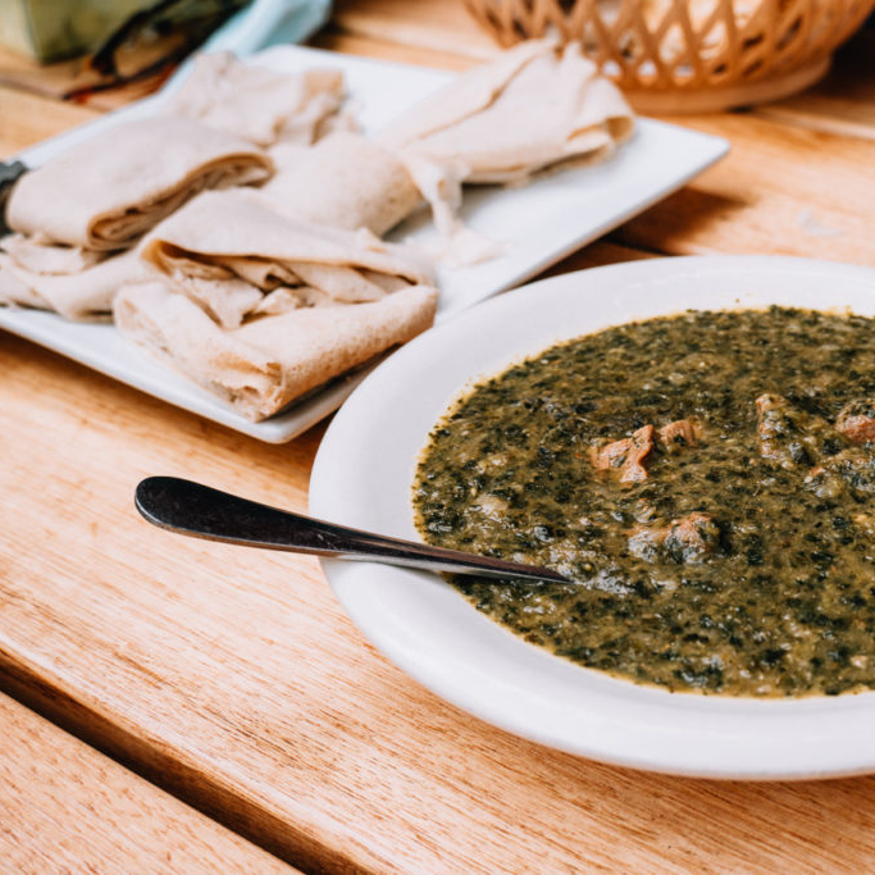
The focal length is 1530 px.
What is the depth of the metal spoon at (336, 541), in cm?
44.3
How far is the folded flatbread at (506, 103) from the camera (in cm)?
75.9
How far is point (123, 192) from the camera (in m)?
0.67
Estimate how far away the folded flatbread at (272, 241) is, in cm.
60.9
